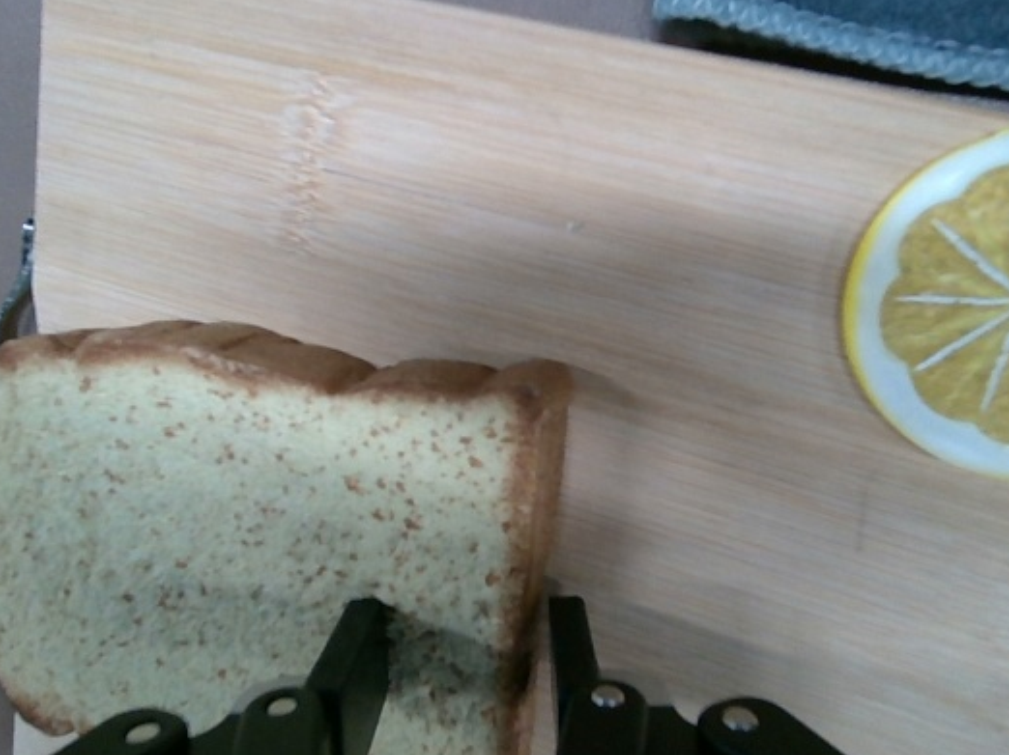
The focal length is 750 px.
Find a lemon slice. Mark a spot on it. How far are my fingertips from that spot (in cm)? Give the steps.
Where the fingertips would meet: at (467, 634), depth ≈ 16.4 cm
Lemon slice: at (986, 300), depth ≈ 12.4 cm
Forward = object depth − fingertip depth = 12.4 − 16.4 = -4.0 cm
Right of the fingertips ≈ 8.9 cm
Down from the fingertips ≈ -7.0 cm
Straight-line distance = √(forward² + right² + down²) = √((-4.0)² + 8.9² + (-7.0)²) = 12.0 cm
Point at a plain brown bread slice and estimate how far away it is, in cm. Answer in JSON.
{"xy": [178, 489], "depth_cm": 15.7}
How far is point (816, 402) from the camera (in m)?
0.14
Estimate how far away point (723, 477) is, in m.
0.14
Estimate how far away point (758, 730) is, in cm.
10.4
